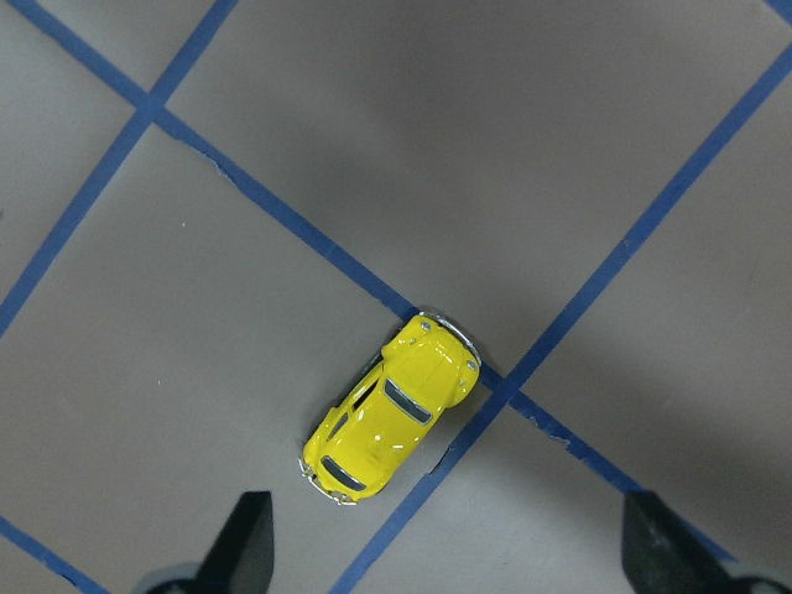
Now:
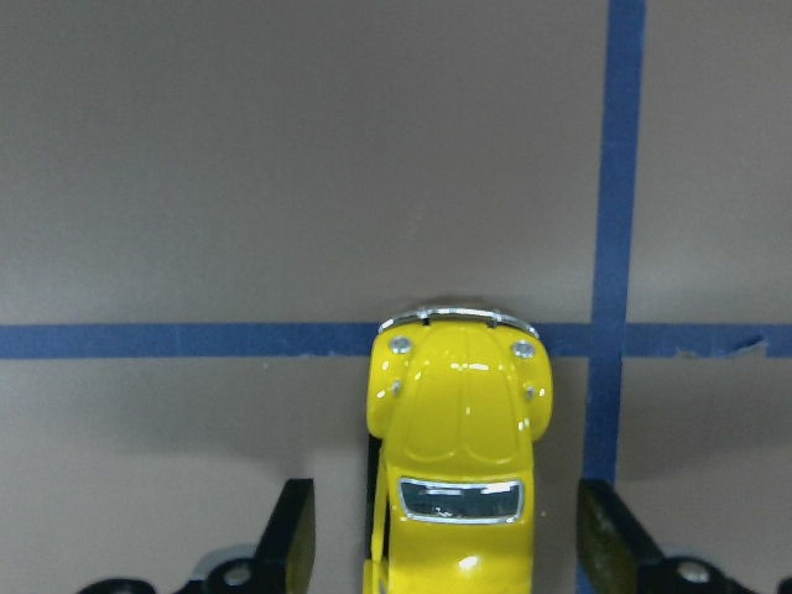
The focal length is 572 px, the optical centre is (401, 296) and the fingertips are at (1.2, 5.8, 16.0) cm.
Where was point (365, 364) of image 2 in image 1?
[400, 322]
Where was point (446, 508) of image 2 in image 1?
[399, 402]
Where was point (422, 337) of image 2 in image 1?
[435, 330]
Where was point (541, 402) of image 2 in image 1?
[461, 393]
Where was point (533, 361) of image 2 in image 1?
[472, 373]
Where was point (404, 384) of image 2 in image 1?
[414, 343]
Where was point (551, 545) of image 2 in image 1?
[425, 447]
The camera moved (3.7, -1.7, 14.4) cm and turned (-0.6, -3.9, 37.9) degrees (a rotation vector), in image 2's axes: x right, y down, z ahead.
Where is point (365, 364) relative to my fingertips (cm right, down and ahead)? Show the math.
Match in image 1: (400, 322)
Lens distortion: small
With the camera's turn undone = (400, 322) rotated by (0.6, 3.9, -37.9) degrees = (451, 299)
Disparity in x = 451 - 365 = 86 px
Pixels from centre = 451 - 401 = 50 px
Depth = (focal length * move right - pixels from centre * move ahead) / disparity = (572 * 3.7 - 50 * 14.4) / 86 = (2116.4 - 720) / 86 = 1396.4 / 86 = 16.2 cm
Right of the camera = (x - centre x) * depth / focal length = (365 - 401) * 16.2 / 572 = -1.0 cm
Down from the camera = (y - centre y) * depth / focal length = (364 - 296) * 16.2 / 572 = 1.9 cm
Offset = (right, down, depth) - fingertips = (-1.0, 1.9, 16.2) - (1.2, 5.8, 16.0) = (-2.2, -3.9, 0.2) cm
Is that point where the fingertips would close? no
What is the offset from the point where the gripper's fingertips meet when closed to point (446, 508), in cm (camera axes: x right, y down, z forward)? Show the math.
Match in image 1: (399, 402)
Lens distortion: small
With the camera's turn undone = (399, 402) rotated by (0.6, 3.9, -37.9) degrees = (499, 363)
Disparity in y = 363 - 508 = -145 px
Pixels from centre = 363 - 296 = 67 px
Depth = (focal length * move down - pixels from centre * move ahead) / disparity = (572 * (-1.7) - 67 * 14.4) / (-145) = (-972.4 - 964.8) / (-145) = -1937.2 / (-145) = 13.4 cm
Right of the camera = (x - centre x) * depth / focal length = (446 - 401) * 13.4 / 572 = 1.1 cm
Down from the camera = (y - centre y) * depth / focal length = (508 - 296) * 13.4 / 572 = 5.0 cm
Offset = (right, down, depth) - fingertips = (1.1, 5.0, 13.4) - (1.2, 5.8, 16.0) = (-0.1, -0.8, -2.6) cm
Is that point where the fingertips would close? maybe
